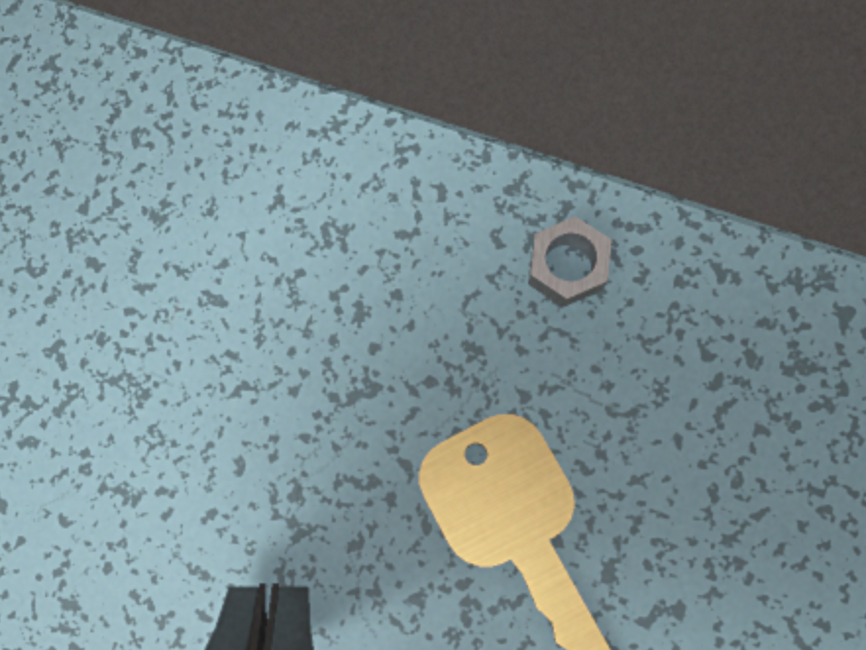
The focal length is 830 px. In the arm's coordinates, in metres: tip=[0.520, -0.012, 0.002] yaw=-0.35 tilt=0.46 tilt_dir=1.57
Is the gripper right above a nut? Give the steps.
Nut: pixel (580, 240)
Where the gripper would land: (273, 605)
Gap right in the image ≈ 0.056 m
Gap up in the image ≈ 0.064 m
Image right, in the arm's axes = (cos(yaw), sin(yaw)) = (cos(-0.35), sin(-0.35)) = (0.939, -0.343)
Image up, in the arm's axes = (-sin(yaw), cos(yaw)) = (0.343, 0.939)
Move = gap right × image right + gap up × image up = 0.056 × (0.939, -0.343) + 0.064 × (0.343, 0.939) = (0.075, 0.041) m
New position = tip + move = (0.520, -0.012) + (0.075, 0.041) = (0.595, 0.029) m
Length of the move = √(0.075² + 0.041²) = 0.085 m
Lined up (within 0.02 m)? 0.085 ≥ 0.02, so no
